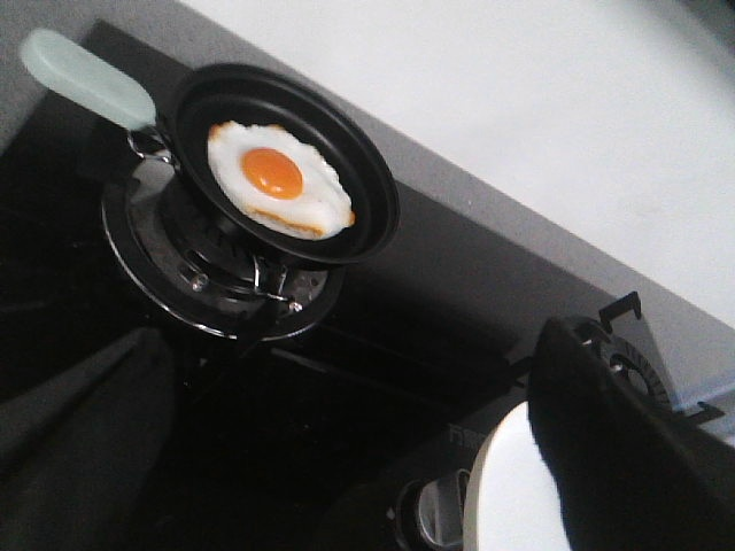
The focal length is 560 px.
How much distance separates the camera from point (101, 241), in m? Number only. 0.340
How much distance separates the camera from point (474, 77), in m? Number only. 0.616
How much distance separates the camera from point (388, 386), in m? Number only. 0.413
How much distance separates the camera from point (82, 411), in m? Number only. 0.077
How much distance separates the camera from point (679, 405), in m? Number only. 0.693
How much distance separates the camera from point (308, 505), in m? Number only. 0.323
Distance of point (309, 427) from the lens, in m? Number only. 0.352
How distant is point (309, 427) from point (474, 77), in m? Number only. 0.427
